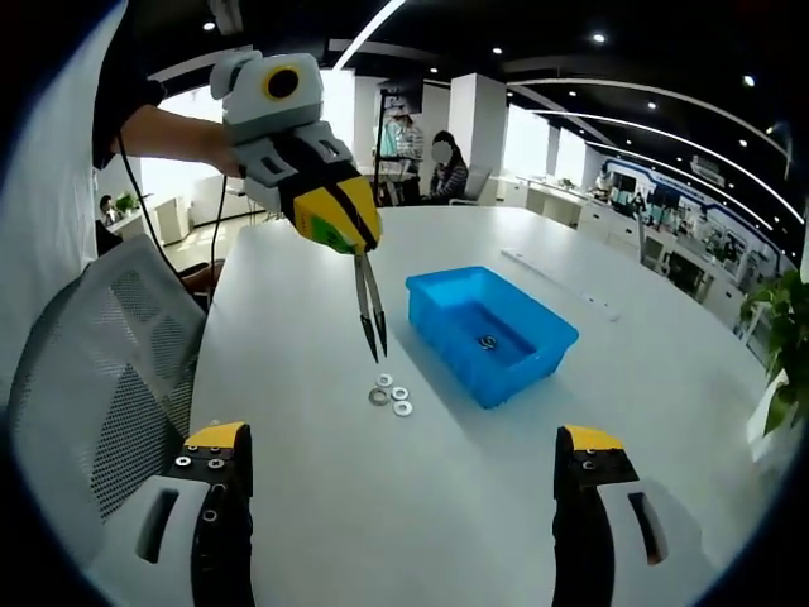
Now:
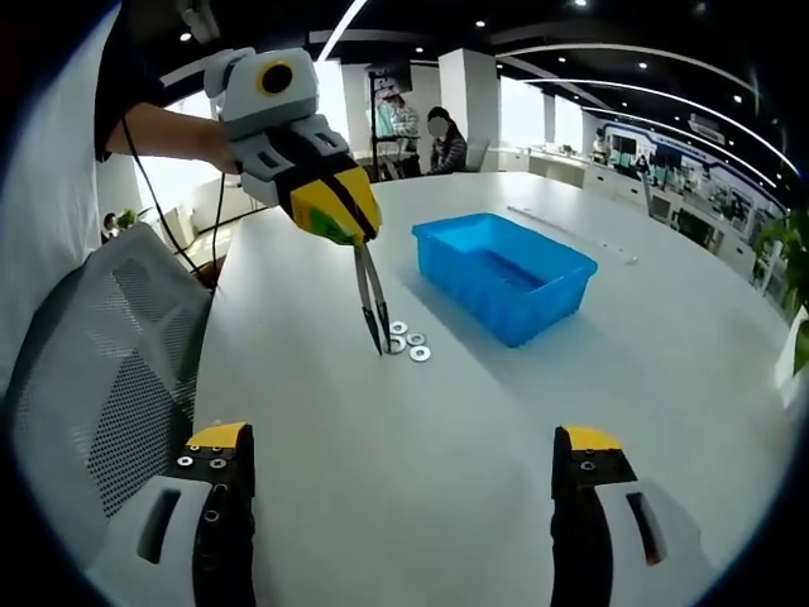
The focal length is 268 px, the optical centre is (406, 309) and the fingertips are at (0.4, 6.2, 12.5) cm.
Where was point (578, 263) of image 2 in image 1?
[559, 331]
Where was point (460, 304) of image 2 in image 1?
[444, 361]
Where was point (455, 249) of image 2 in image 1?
[444, 312]
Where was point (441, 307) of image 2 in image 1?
[426, 363]
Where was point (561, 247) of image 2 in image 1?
[546, 311]
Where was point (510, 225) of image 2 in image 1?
[500, 281]
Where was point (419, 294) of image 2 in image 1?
[406, 346]
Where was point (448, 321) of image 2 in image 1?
[431, 379]
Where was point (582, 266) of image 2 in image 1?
[563, 334]
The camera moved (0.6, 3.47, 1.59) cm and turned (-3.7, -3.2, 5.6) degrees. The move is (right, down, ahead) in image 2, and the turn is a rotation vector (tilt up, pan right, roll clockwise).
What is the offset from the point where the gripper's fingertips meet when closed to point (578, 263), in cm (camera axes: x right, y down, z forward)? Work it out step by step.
In image 1: (559, 331)
Lens distortion: too large to triangulate
Estimated depth ≈ 22.2 cm
Right of the camera ≈ 17.0 cm
Down from the camera ≈ -4.5 cm
Offset = (right, down, depth) − fingertips = (17.0, -4.5, 22.2) − (0.4, 6.2, 12.5) = (16.6, -10.7, 9.7) cm
Between the fingers? no
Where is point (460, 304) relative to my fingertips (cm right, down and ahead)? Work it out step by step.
In image 1: (444, 361)
Lens distortion: small
Without the rotation = (444, 361) rotated by (3.7, 3.2, -5.6) degrees = (463, 339)
Shift in y = 339 − 304 = 35 px
Pixels from centre = 339 − 309 = 30 px
Depth = (focal length × move down − pixels from centre × move ahead) ÷ shift = (268 × 3.47 − 30 × 1.59) ÷ 35 = (929.96 − 47.7) ÷ 35 = 882.26 ÷ 35 = 25.2 cm
Right of the camera = (x − centre x) × depth ÷ focal length = (460 − 406) × 25.2 ÷ 268 = 5.1 cm
Down from the camera = (y − centre y) × depth ÷ focal length = (304 − 309) × 25.2 ÷ 268 = -0.5 cm
Offset = (right, down, depth) − fingertips = (5.1, -0.5, 25.2) − (0.4, 6.2, 12.5) = (4.7, -6.7, 12.7) cm
Between the fingers? no
